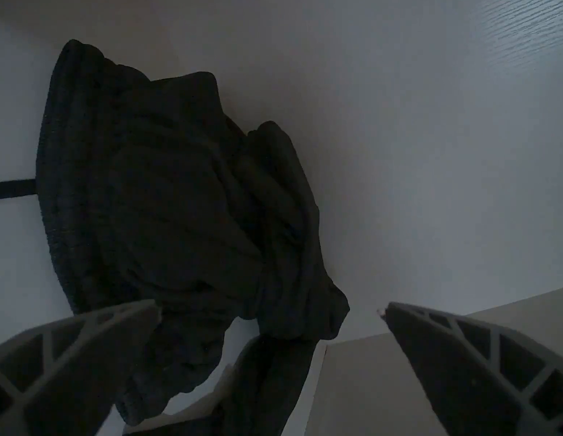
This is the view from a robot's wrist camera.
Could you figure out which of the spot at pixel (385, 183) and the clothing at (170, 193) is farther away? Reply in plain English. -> Farther: the spot at pixel (385, 183)
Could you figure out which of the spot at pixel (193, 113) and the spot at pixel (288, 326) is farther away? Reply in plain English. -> Farther: the spot at pixel (288, 326)
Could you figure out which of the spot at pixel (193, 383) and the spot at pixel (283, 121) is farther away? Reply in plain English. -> Farther: the spot at pixel (283, 121)
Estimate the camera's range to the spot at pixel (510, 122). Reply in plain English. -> It's about 34.3cm away.
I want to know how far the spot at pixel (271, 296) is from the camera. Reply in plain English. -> 31.7cm, roughly.
